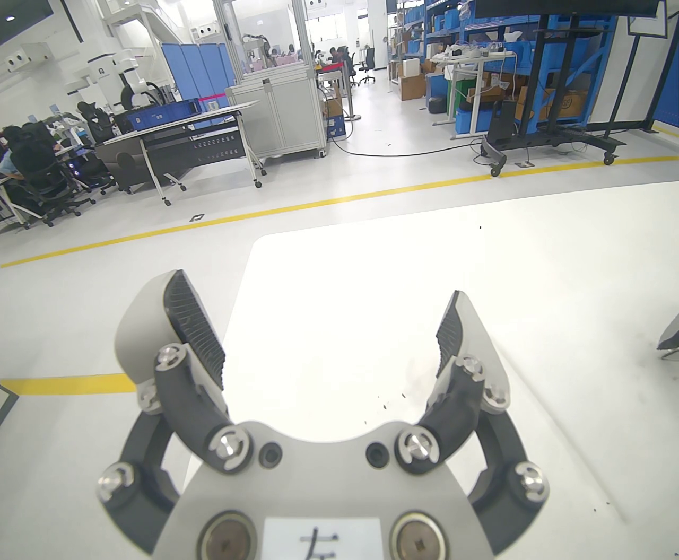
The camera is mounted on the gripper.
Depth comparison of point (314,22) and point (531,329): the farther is point (314,22).
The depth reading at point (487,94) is 2.37 metres.
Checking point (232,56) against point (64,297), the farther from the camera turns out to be point (232,56).
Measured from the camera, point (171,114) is 2.19 metres away.
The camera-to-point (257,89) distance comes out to 2.44 metres.
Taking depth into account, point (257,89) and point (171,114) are 0.85 metres apart.
